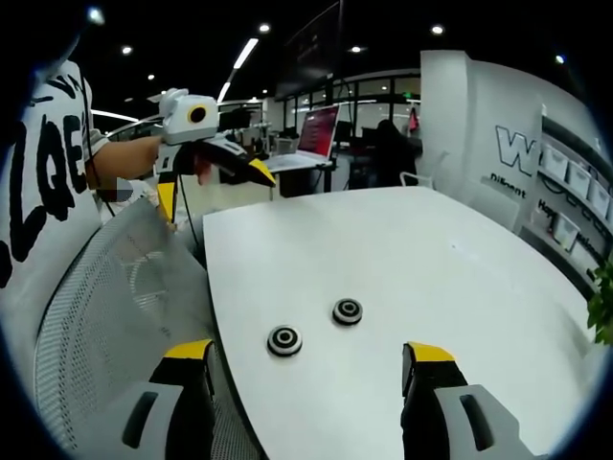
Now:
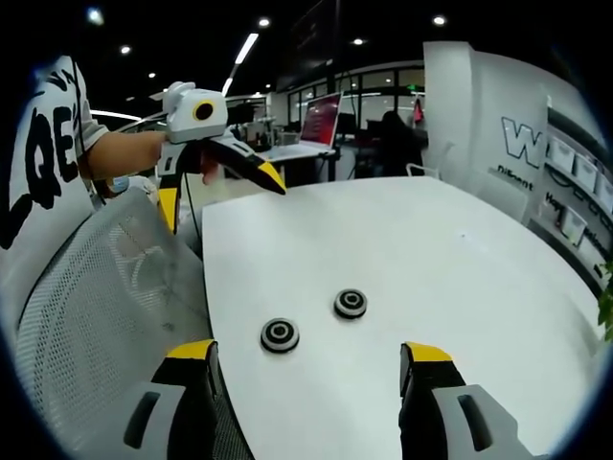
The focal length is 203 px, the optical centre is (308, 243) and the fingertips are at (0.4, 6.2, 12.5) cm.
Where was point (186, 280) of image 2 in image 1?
[187, 285]
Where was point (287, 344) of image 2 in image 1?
[292, 348]
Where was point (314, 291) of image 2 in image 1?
[312, 298]
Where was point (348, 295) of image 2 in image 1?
[345, 304]
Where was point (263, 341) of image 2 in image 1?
[270, 346]
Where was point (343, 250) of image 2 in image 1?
[339, 260]
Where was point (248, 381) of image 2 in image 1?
[257, 383]
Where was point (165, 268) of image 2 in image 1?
[166, 273]
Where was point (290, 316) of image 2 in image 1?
[293, 323]
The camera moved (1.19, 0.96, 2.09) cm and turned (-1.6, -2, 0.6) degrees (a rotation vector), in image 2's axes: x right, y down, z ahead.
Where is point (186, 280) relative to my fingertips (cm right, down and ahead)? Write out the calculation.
Same point in image 1: (187, 285)
Lens distortion: too large to triangulate
Depth ~ 27.0 cm
Right of the camera ~ -19.0 cm
Down from the camera ~ 5.6 cm
Offset = (right, down, depth) - fingertips = (-19.0, 5.6, 27.0) - (0.4, 6.2, 12.5) = (-19.4, -0.6, 14.5) cm
Between the fingers? no
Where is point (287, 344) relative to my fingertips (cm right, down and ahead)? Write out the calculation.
Same point in image 1: (292, 348)
Lens distortion: small
With the camera's turn undone = (292, 348) rotated by (1.6, 2, -0.6) degrees = (300, 341)
Disparity in x = 300 - 287 = 13 px
Pixels from centre = 300 - 308 = -8 px
Depth = (focal length * move right - pixels from centre * move ahead) / disparity = (203 * 1.19 - (-8) * 2.09) / 13 = (241.57 - (-16.72)) / 13 = 258.29 / 13 = 19.9 cm
Right of the camera ~ -2.3 cm
Down from the camera ~ 10.8 cm
Offset = (right, down, depth) - fingertips = (-2.3, 10.8, 19.9) - (0.4, 6.2, 12.5) = (-2.7, 4.6, 7.4) cm
Between the fingers? no
